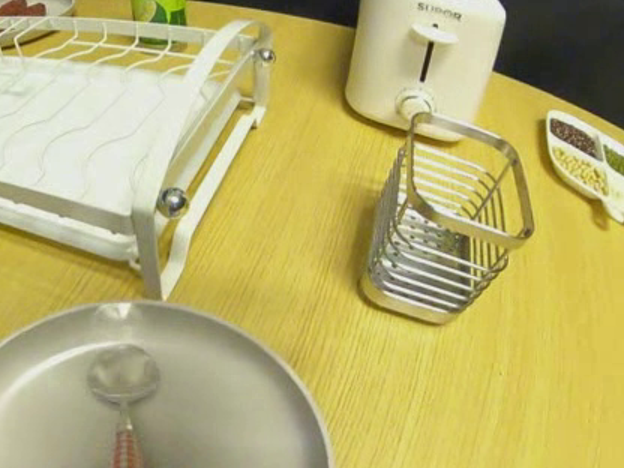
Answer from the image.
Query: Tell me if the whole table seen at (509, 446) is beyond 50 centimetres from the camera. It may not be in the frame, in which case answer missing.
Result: No
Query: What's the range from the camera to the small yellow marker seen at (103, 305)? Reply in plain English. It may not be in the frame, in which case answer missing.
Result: missing
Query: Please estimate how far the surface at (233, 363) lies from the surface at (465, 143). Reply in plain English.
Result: About 34.7 centimetres, straight-line.
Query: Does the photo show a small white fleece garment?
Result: No
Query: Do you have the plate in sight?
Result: Yes
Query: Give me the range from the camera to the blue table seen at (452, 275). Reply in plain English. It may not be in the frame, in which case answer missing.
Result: missing
